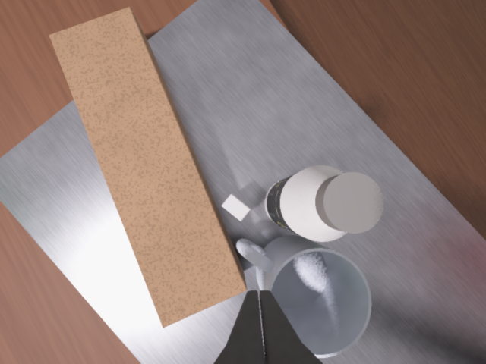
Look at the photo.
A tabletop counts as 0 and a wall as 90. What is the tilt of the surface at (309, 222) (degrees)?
67
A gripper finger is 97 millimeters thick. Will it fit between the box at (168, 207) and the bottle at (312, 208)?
no
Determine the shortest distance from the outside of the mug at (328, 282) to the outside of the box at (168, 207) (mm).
5
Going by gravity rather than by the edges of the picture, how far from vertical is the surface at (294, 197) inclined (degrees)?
23
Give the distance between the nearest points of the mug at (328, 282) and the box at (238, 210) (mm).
16
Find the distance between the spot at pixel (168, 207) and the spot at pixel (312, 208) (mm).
117
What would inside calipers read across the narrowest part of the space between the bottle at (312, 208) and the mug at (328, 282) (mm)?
7
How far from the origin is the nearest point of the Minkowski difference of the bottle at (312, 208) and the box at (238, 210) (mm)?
19
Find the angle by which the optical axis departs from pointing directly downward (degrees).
6
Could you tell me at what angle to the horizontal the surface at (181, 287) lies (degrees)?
0
